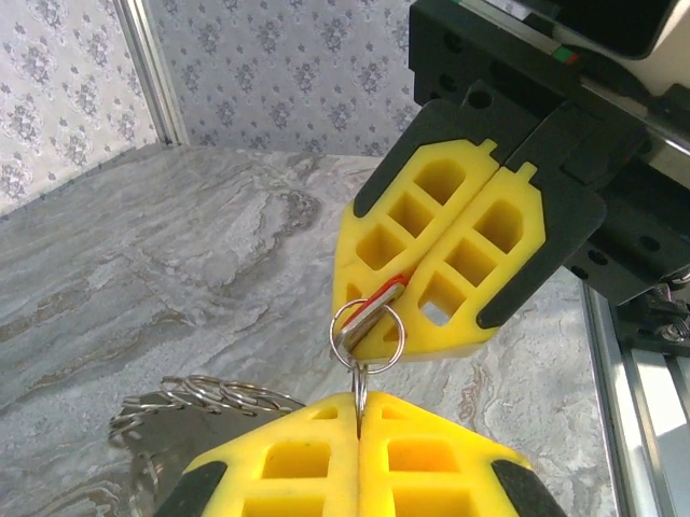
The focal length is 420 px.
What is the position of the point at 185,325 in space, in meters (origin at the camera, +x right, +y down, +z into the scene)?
(-0.146, 0.059, 0.376)

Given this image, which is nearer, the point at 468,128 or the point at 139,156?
the point at 468,128

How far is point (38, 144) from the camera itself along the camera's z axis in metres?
0.620

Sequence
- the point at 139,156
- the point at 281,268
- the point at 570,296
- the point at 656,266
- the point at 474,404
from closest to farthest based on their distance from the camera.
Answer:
the point at 656,266 → the point at 474,404 → the point at 570,296 → the point at 281,268 → the point at 139,156

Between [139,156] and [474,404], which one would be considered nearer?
[474,404]

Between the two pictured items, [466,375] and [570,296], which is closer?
[466,375]

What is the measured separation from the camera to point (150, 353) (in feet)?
1.149

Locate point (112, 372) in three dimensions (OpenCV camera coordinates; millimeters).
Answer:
(-190, 91, 336)

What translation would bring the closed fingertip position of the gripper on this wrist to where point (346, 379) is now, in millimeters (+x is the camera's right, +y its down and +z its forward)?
(-4, 55, 224)

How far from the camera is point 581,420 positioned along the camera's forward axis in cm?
27.6

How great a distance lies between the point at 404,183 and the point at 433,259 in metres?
0.021

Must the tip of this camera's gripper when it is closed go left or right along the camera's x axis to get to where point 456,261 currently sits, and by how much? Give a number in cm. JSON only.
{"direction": "right", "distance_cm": 2.6}

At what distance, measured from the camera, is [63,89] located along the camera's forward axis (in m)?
0.647

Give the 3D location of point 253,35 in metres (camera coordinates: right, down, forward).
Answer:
(-0.160, -0.372, 0.696)

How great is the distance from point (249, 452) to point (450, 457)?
0.105ft

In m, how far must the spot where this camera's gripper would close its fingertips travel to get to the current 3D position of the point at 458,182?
0.064

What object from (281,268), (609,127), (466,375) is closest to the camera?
(609,127)

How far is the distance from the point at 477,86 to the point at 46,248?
553mm

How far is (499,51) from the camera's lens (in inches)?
4.30

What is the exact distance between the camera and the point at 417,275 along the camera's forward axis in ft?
0.351

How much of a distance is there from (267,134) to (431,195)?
73.8 cm

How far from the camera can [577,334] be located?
33.8 centimetres

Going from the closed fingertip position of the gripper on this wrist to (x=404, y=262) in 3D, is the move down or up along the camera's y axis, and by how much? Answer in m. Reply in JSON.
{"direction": "up", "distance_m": 0.034}

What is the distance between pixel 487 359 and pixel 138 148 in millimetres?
753

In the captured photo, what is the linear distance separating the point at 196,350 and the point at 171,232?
0.698ft

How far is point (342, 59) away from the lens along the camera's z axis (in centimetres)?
67.1

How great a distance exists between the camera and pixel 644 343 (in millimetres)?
319
